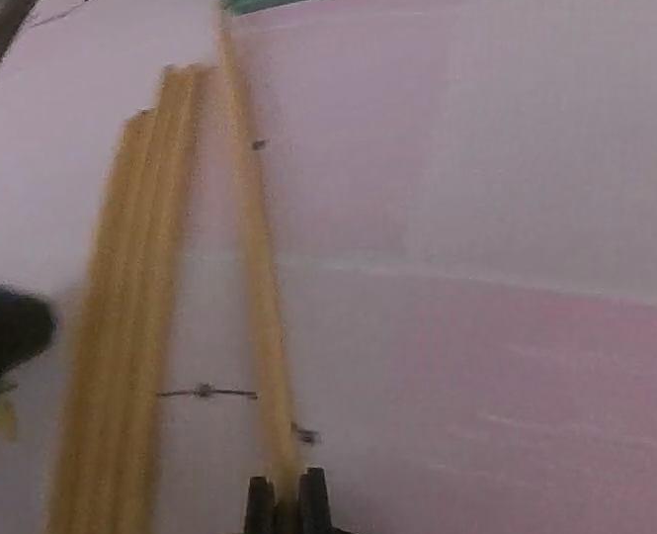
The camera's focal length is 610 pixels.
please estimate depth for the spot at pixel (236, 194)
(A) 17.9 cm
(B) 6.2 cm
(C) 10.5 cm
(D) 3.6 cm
A
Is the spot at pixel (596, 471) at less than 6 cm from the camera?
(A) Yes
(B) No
B
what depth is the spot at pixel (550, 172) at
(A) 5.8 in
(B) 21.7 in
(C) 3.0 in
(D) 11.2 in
A
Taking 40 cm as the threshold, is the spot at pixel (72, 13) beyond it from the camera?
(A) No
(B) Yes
A
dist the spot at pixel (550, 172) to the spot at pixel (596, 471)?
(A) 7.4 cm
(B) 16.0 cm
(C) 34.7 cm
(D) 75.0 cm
A
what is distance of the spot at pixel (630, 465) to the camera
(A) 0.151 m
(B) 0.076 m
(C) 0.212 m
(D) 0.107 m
D
